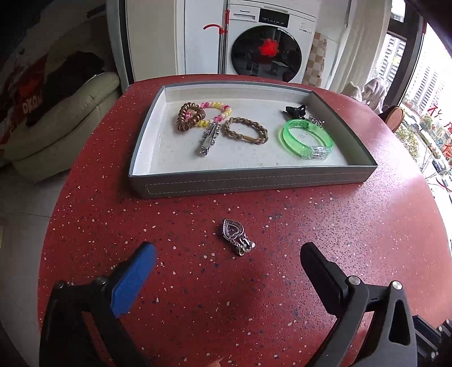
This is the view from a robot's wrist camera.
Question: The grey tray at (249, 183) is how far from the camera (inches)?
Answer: 6.3

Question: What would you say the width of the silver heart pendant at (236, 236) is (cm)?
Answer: 1.7

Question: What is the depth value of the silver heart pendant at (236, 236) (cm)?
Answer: 14.4

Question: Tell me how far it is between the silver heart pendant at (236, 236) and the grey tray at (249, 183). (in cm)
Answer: 4.9

